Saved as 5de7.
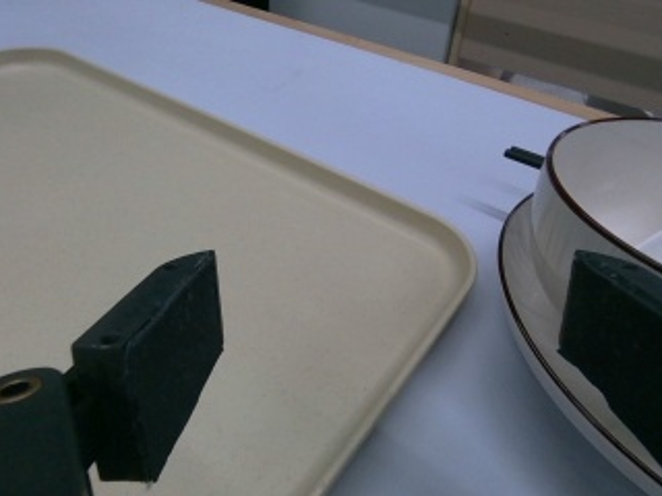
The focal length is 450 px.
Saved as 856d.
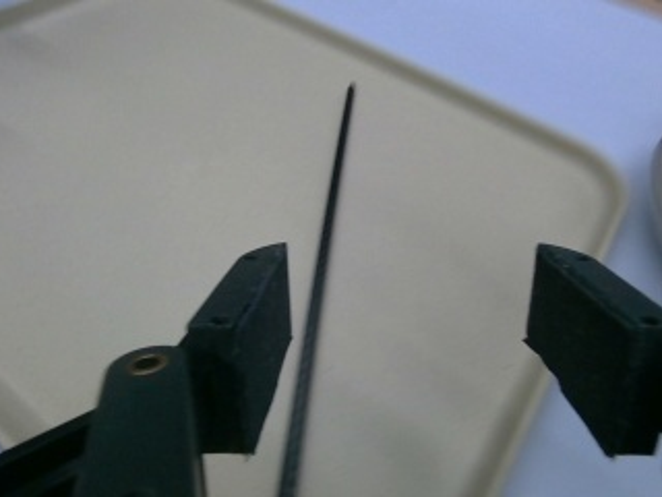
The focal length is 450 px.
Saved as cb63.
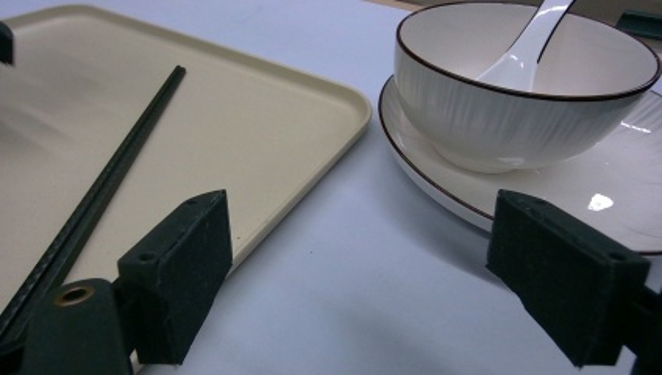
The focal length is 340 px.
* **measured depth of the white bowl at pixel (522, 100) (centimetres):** 12.7
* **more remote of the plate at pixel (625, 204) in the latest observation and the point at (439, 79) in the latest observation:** plate at pixel (625, 204) in the latest observation
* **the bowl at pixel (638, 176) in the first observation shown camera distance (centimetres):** 16.7
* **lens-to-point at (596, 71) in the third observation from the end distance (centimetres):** 112.5
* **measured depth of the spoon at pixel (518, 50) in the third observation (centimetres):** 19.0
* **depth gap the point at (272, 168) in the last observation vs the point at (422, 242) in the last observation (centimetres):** 3.4
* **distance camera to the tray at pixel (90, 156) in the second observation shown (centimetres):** 24.2
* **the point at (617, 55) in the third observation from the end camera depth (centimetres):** 107.7
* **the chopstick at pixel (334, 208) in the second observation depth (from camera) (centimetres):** 22.0
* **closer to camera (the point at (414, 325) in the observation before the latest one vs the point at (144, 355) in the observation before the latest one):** point at (144, 355) in the observation before the latest one
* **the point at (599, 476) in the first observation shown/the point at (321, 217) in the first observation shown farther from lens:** point at (321, 217) in the first observation shown
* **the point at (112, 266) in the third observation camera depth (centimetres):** 14.7
